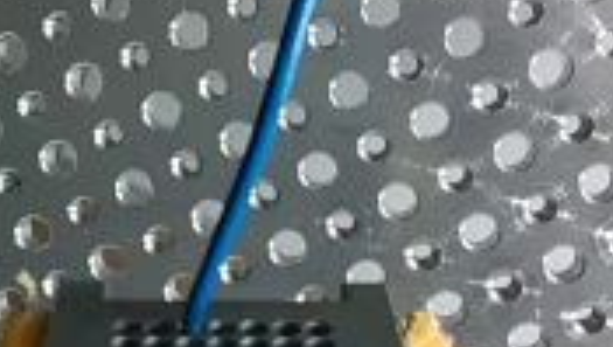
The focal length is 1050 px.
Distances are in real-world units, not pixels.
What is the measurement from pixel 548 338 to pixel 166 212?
9.5 centimetres

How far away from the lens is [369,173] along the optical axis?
250 mm

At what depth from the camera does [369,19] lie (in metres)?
0.245

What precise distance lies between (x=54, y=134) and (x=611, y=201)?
131 mm

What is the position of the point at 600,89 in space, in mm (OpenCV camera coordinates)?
(66, -19, 245)

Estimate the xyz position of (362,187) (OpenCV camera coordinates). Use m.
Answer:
(0.013, 0.003, 0.250)

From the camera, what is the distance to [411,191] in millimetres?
250

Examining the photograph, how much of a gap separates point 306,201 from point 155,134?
0.039 meters

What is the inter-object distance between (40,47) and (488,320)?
0.125m

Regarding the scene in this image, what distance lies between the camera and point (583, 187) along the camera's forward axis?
248mm

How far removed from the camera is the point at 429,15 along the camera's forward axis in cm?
24.4

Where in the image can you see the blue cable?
(285,68)

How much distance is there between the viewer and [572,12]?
0.243m

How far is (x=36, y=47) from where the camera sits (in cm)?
24.9

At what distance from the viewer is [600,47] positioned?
0.800 ft
